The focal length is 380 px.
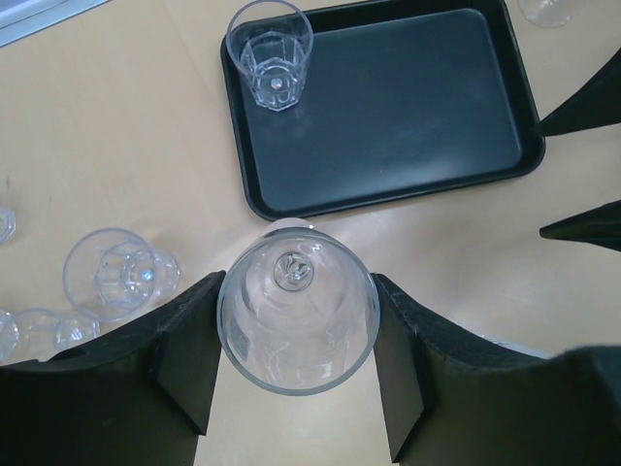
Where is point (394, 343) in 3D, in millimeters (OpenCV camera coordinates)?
(21, 27, 99)

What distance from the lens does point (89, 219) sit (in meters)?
0.431

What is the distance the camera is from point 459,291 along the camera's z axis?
428mm

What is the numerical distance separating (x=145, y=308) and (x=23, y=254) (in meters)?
0.154

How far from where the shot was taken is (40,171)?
43.6 centimetres

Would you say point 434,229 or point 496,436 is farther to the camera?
point 434,229

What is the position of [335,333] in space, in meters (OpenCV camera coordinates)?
(0.007, 0.032, 0.128)

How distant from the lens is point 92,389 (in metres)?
0.056

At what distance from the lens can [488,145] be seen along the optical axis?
1.472ft

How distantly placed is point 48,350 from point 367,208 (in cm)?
38.7

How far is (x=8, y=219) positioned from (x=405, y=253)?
1.471ft

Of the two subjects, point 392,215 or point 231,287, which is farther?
point 392,215

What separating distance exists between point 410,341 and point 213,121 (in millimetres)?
420

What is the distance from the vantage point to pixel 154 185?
43.6 cm

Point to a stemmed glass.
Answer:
[297, 316]

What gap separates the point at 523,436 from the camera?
0.148 feet

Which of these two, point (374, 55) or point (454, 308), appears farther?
point (374, 55)

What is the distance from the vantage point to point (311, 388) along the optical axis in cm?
12.1
